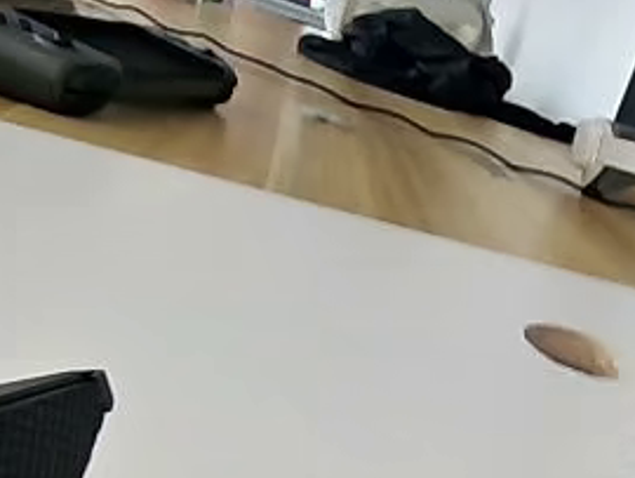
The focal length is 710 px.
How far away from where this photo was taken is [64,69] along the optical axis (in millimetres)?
442

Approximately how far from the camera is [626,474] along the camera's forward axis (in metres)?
0.208

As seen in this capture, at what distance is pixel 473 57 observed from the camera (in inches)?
47.99

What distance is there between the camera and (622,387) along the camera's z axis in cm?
27.6

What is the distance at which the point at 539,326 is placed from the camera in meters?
0.319

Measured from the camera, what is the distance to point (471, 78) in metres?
1.179

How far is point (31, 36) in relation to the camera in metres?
0.454

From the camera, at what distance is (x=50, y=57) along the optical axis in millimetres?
444

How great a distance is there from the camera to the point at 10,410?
0.259 feet
